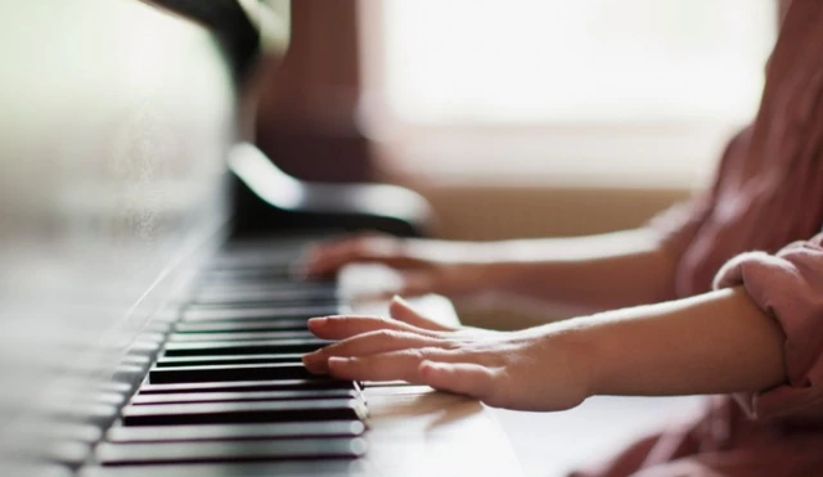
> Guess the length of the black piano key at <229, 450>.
93 mm
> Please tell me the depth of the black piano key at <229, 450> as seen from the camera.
554 mm
